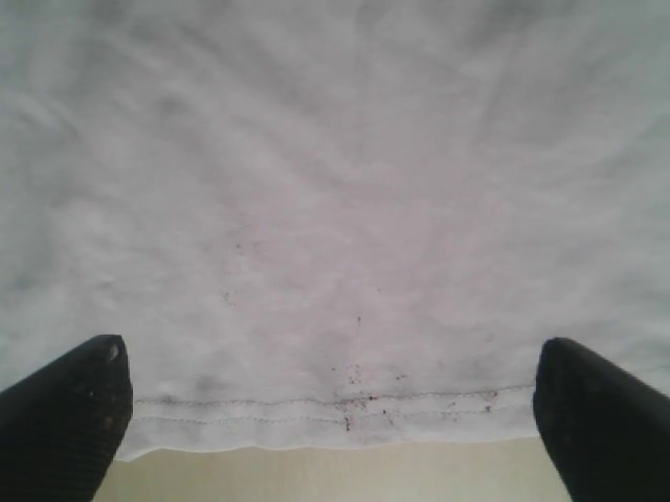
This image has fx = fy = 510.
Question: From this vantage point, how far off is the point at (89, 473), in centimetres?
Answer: Somewhere near 10.2 centimetres.

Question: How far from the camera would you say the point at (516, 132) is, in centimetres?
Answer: 15.5 centimetres from the camera.

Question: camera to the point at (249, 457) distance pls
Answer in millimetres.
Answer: Depth: 197 millimetres.

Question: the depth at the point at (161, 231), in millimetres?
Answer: That's 176 millimetres.

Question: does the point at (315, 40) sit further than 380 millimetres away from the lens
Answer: no

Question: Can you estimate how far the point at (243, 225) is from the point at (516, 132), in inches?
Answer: About 3.6 inches apart.

